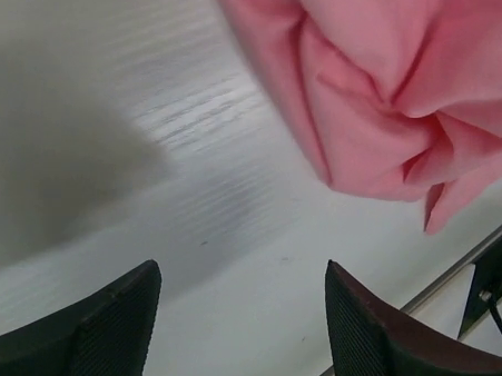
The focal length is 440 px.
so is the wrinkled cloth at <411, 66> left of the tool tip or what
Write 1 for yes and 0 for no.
0
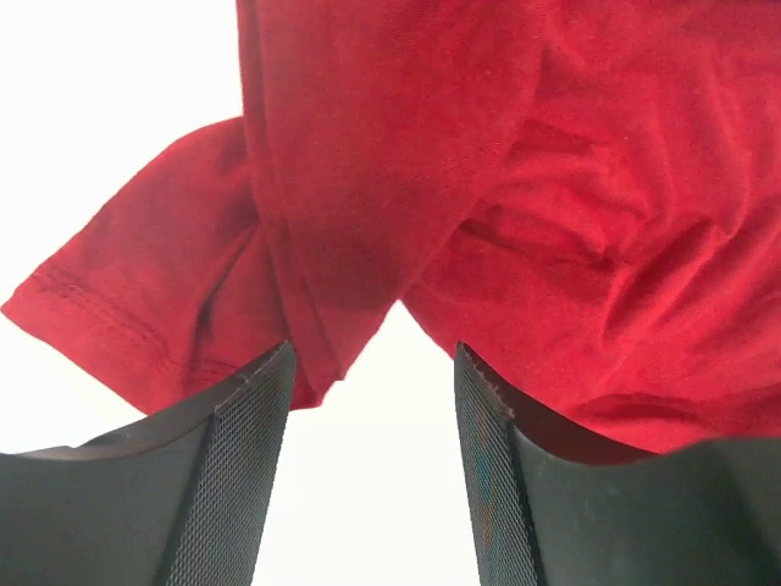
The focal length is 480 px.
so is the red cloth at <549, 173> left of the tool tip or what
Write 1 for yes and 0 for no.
0
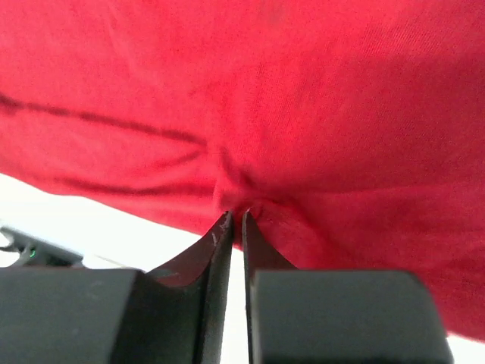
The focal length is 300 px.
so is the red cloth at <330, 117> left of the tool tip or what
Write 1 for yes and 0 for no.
0
